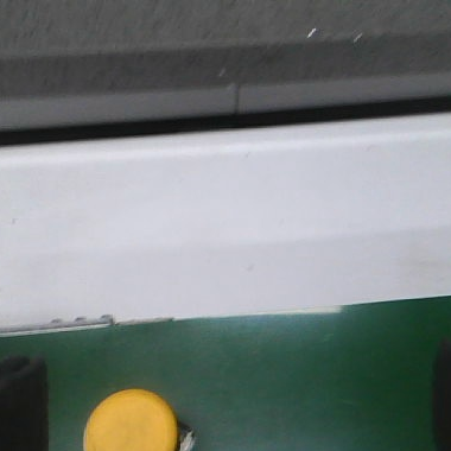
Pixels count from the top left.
### Which side of the frame must the yellow button @ x=132, y=427 be shifted toward so it is in line with the gripper?
right

### Which vertical image direction gets the gripper lined up with the yellow button @ x=132, y=427?
down

